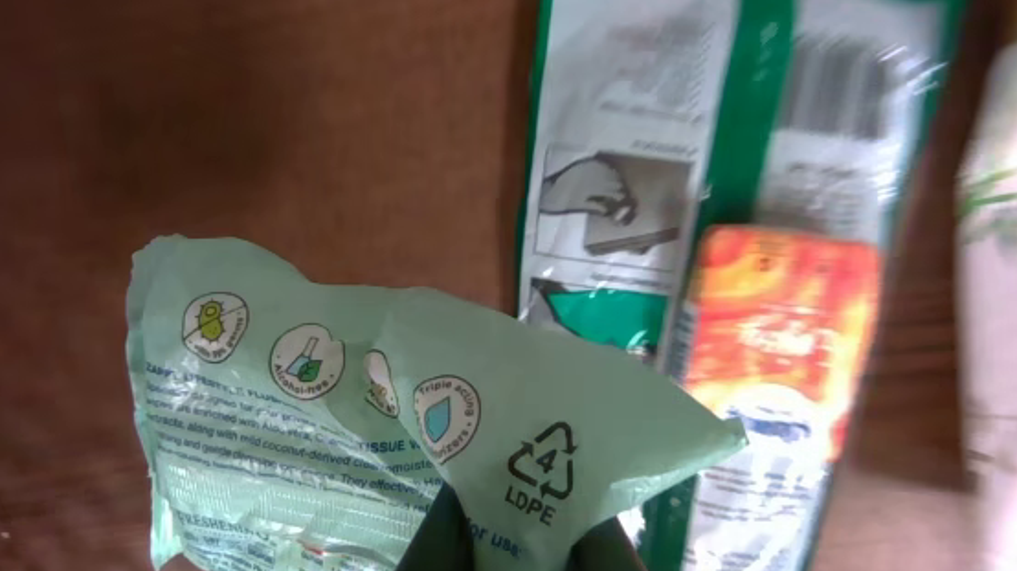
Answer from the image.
the orange carton seen at <784, 292> aperture needed: 5.7 cm
the orange carton seen at <784, 292> camera depth: 19.1 cm
